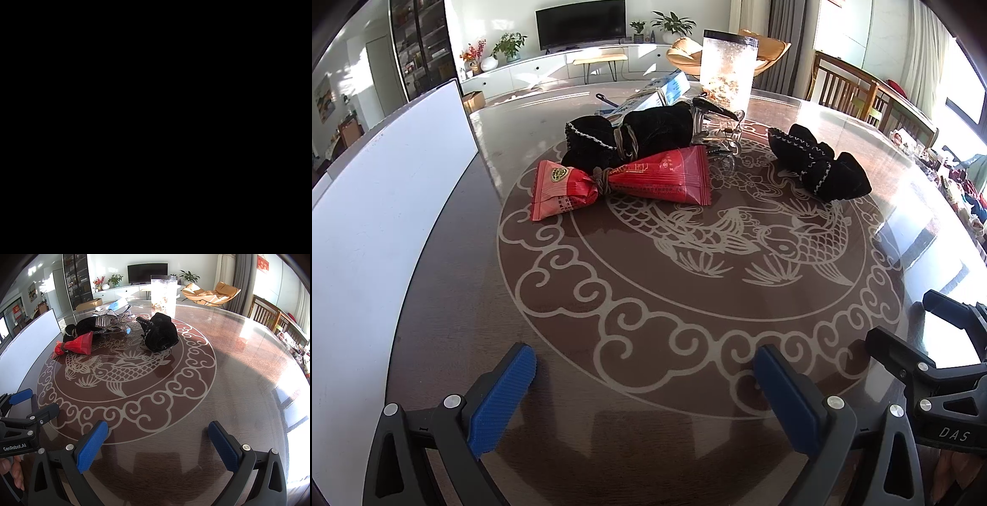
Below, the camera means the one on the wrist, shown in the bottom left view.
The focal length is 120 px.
Figure out the depth difference between the spot at pixel (130, 290) and the closer spot at pixel (82, 408)
(Unit: millimeters) A rough figure will do. Say it as you would aloud.
One thousand eight hundred eighty-two millimetres
Estimate the camera's range to the spot at pixel (202, 376). (Unit: millimeters) A rough figure will do. Say it as you would aloud.
One hundred fifty-nine millimetres
Which sits further from the lens, the spot at pixel (142, 456) or the spot at pixel (177, 297)?
The spot at pixel (177, 297)
So how far away from us is the spot at pixel (179, 402) in this picture? (Unit: millimeters) A rough figure will do. Say it as you would aloud.
One hundred thirty-five millimetres
does the spot at pixel (102, 380) exceed 80 millimetres in distance from the camera
(Y/N)
Y
What's the distance between the spot at pixel (179, 402) and the spot at pixel (142, 456)? (Unit: millimeters) A rough figure will do. Say it as you would aloud.
Seventy-two millimetres
